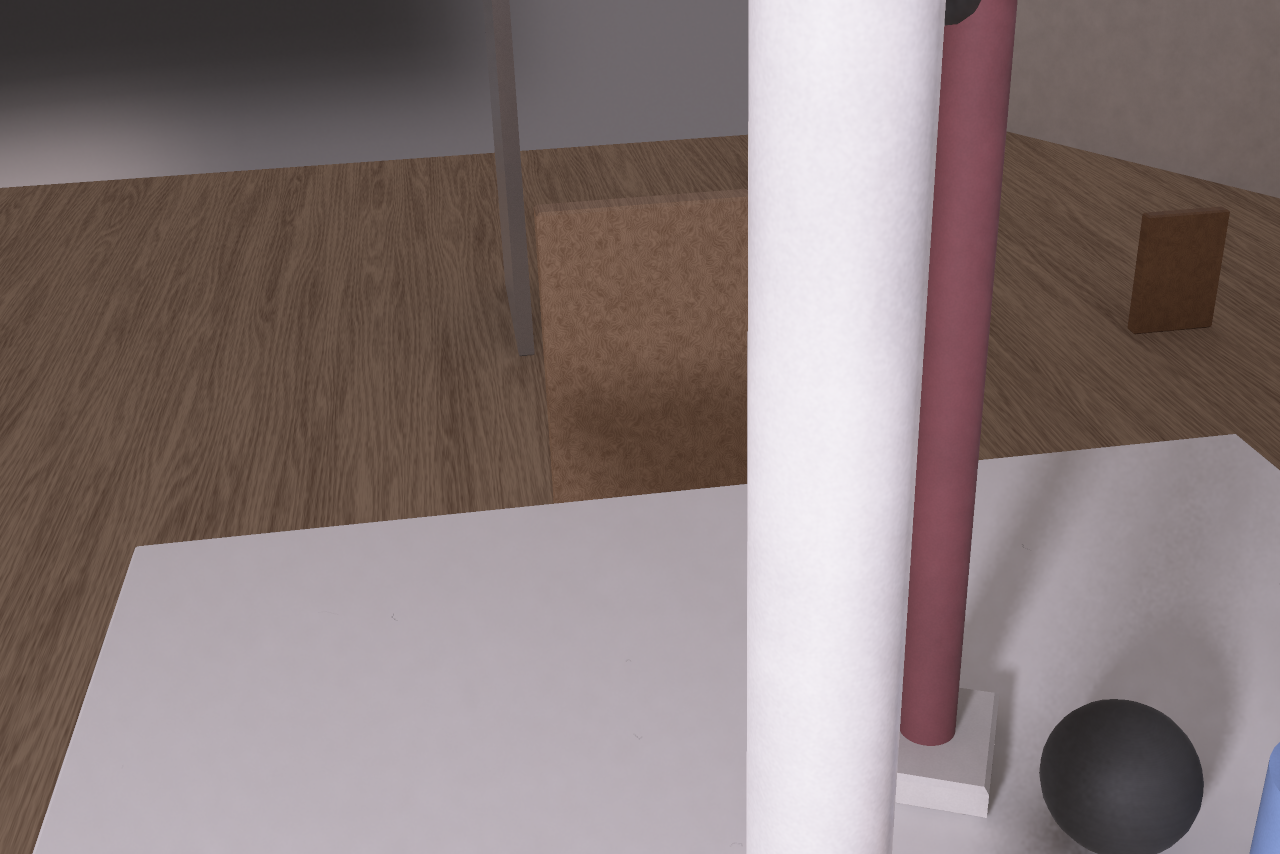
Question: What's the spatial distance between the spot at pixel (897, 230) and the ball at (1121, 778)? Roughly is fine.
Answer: 14in

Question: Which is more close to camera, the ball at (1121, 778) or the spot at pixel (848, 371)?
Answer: the spot at pixel (848, 371)

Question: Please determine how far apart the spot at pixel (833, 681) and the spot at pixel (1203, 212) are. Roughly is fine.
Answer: 121in

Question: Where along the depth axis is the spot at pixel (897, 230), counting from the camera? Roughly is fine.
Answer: 7in

